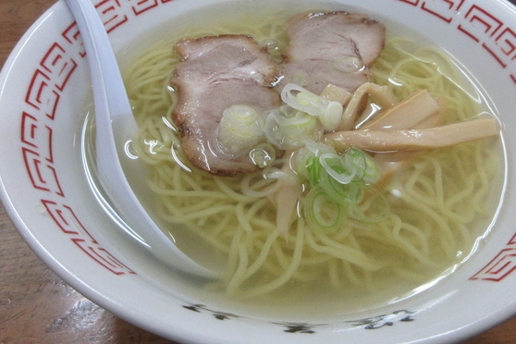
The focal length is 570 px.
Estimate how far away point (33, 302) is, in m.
0.185
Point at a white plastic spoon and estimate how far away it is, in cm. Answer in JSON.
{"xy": [114, 121], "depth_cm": 21.8}
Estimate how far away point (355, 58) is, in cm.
24.5
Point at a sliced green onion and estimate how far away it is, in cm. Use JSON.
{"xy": [313, 105], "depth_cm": 21.0}
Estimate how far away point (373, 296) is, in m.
0.185
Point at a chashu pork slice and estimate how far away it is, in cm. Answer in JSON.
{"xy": [217, 92], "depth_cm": 22.8}
